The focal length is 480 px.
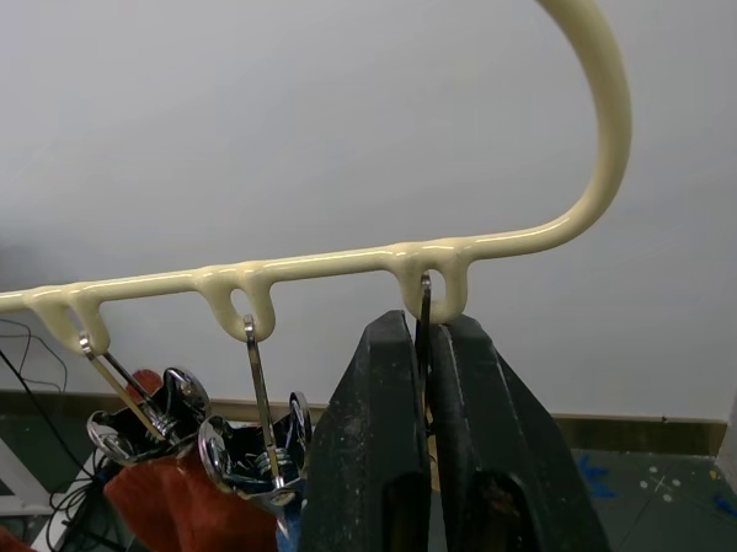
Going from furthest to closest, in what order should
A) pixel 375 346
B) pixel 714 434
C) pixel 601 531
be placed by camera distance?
pixel 714 434, pixel 375 346, pixel 601 531

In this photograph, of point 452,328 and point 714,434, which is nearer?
point 452,328

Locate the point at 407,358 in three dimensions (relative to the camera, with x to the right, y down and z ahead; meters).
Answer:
(0.006, 0.013, 0.077)

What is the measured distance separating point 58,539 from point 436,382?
124.8 centimetres

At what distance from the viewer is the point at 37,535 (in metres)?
1.039

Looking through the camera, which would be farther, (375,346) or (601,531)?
(375,346)

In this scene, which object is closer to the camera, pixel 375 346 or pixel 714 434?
pixel 375 346

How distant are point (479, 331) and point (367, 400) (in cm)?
2.5

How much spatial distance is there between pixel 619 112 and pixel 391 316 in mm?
49

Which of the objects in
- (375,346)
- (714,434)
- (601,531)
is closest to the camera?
(601,531)

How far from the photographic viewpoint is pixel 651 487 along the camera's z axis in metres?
0.949

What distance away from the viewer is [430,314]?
0.295 feet

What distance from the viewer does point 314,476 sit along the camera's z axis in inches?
2.45

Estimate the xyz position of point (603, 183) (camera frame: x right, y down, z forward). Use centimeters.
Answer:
(3.8, -1.5, 7.7)

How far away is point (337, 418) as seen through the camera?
0.225 feet

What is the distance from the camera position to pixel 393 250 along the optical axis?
92mm

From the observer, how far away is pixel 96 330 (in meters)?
0.113

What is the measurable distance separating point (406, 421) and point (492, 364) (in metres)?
0.018

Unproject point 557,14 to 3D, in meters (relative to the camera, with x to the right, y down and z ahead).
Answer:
(0.026, -0.036, 0.065)

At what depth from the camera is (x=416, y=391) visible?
0.070 metres

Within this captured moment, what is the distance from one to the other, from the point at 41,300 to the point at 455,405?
98mm

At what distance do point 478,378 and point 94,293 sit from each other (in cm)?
8.8

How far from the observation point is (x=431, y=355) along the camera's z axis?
85 millimetres
